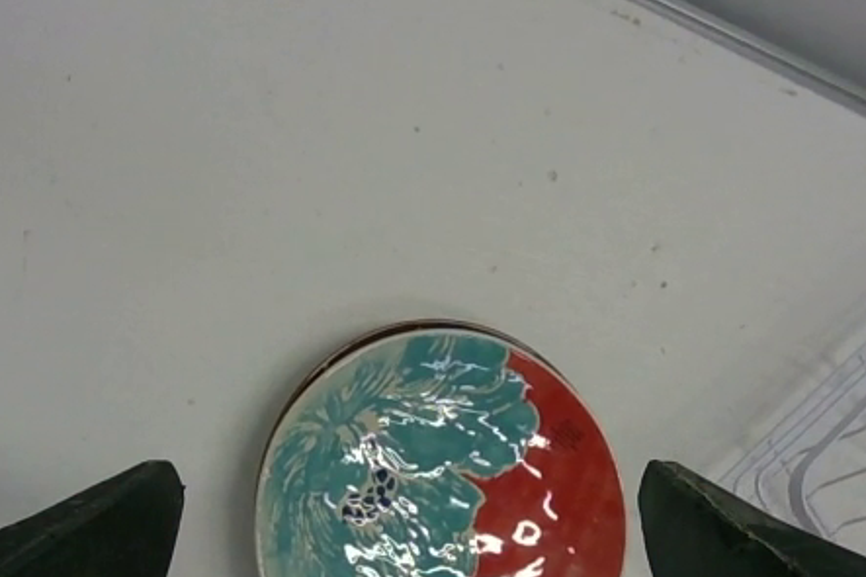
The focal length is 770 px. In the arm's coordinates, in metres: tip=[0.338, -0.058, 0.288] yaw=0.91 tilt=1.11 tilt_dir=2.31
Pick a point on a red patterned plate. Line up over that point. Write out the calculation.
Red patterned plate: at (440, 509)
Spot straight below the gripper: (258, 519)
Offset right in the image: about 0.102 m
Offset up in the image: about 0.007 m
Image right, in the arm's axes = (cos(yaw), sin(yaw)) = (cos(0.91), sin(0.91)) = (0.614, 0.790)
Image up, in the arm's axes = (-sin(yaw), cos(yaw)) = (-0.790, 0.614)
Move = offset right * image right + offset up * image up = 0.102 * (0.614, 0.790) + 0.007 * (-0.790, 0.614) = (0.057, 0.085) m
New position = tip + move = (0.338, -0.058) + (0.057, 0.085) = (0.395, 0.027) m
Distance to move = sqrt(0.057^2 + 0.085^2) = 0.102 m
Lined up before the move (within 0.02 m)? 0.102 >= 0.02, so no
